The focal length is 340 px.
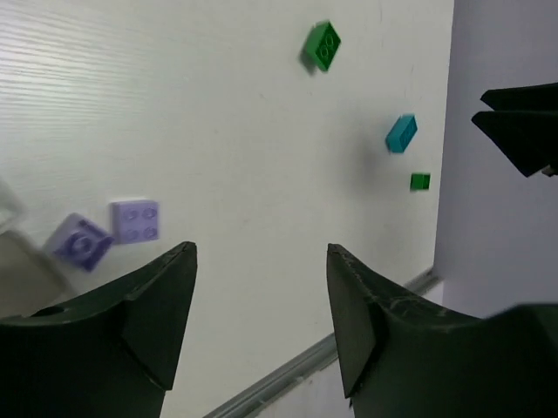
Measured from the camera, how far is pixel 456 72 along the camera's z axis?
0.73 meters

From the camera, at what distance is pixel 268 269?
0.41 metres

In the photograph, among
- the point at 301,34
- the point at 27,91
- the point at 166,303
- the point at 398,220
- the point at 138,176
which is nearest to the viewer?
the point at 166,303

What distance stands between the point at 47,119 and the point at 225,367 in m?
0.30

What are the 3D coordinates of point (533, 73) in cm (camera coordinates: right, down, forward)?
(49.8, -26.5, 64.6)

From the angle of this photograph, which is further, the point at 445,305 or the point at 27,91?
the point at 445,305

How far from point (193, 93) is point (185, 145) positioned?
48mm

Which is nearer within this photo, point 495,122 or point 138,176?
point 138,176

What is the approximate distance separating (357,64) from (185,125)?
0.28 meters

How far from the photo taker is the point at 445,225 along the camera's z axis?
31.68 inches

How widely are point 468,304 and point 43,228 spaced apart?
2.856ft

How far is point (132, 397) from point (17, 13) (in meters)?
0.25

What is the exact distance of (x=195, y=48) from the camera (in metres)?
0.30

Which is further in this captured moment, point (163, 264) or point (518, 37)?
point (518, 37)

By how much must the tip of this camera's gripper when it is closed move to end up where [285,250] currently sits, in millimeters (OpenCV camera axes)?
(22, 30, 275)

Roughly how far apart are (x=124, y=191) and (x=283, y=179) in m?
0.18

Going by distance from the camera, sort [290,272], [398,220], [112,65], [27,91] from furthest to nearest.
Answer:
[398,220] > [290,272] > [112,65] > [27,91]

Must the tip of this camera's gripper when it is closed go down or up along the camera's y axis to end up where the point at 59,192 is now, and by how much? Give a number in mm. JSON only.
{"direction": "up", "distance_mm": 31}

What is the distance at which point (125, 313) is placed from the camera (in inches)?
3.17

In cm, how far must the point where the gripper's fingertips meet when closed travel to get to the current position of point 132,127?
18.7

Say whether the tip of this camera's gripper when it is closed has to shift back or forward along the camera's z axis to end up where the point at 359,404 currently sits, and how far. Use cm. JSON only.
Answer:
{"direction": "back", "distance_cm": 5.5}

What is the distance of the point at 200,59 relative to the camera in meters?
0.31

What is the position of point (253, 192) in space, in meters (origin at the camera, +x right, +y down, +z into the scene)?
(-0.021, -0.022, 0.375)

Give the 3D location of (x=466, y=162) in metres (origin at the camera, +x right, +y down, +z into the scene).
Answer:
(0.428, -0.110, 0.750)

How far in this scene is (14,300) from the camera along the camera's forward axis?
23.6cm

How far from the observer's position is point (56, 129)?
9.41 inches

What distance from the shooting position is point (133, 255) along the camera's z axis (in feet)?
0.96
